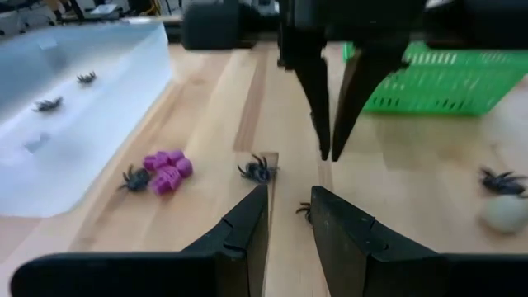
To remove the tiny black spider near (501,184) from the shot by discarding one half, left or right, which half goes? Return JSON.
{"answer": "right"}
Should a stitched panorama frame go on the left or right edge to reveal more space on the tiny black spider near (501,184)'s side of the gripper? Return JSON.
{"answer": "right"}
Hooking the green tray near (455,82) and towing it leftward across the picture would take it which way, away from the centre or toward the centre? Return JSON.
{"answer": "toward the centre"}
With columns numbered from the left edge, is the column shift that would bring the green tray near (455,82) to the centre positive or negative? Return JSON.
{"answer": "negative"}
